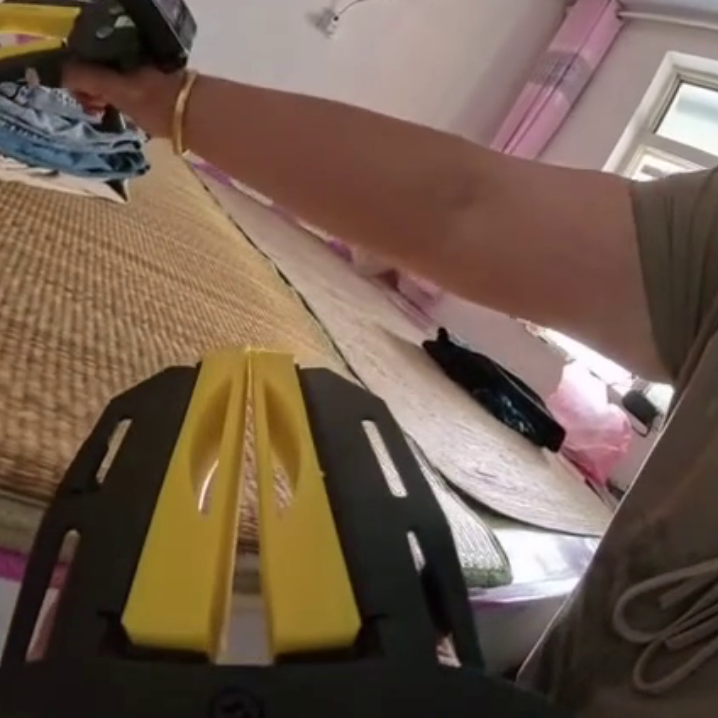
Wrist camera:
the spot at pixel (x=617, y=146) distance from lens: 2.87 metres
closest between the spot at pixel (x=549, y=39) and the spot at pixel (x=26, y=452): the spot at pixel (x=26, y=452)
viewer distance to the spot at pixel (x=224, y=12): 2.21 metres
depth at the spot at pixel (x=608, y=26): 2.94 metres
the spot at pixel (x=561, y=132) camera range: 3.15 metres
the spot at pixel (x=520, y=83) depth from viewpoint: 3.32 metres
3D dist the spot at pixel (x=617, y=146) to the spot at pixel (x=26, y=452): 3.61 metres
